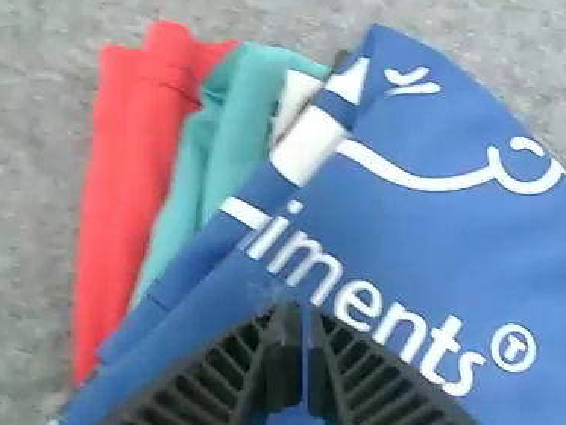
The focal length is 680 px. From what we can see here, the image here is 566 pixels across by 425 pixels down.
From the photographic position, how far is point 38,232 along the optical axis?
22.0 cm

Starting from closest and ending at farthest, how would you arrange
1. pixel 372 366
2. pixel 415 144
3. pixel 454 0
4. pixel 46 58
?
pixel 372 366 < pixel 415 144 < pixel 46 58 < pixel 454 0

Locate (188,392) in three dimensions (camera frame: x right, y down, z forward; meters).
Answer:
(-0.014, 0.028, 0.108)

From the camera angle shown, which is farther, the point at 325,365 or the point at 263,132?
the point at 263,132

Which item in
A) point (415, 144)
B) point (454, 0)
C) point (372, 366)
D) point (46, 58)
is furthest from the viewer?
point (454, 0)

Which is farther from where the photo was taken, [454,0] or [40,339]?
[454,0]

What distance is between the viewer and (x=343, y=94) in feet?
0.664

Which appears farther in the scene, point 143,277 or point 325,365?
point 143,277

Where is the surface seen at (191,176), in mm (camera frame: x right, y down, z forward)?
(-28, -11, 218)

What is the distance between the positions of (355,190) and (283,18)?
0.114 meters

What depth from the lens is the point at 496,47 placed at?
32.7cm

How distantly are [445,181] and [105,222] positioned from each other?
4.08 inches

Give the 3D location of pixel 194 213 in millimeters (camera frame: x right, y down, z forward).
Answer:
(-27, 0, 213)

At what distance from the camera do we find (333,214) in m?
0.190

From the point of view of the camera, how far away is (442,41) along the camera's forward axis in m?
0.313

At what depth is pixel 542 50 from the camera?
341 mm

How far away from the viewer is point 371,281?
18.8 cm

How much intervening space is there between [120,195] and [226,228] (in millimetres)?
42

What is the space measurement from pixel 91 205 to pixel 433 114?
0.108 meters

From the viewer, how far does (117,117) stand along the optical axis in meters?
0.219

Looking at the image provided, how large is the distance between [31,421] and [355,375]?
13.0cm

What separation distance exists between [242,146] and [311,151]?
23 millimetres

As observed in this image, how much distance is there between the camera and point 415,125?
0.199 meters
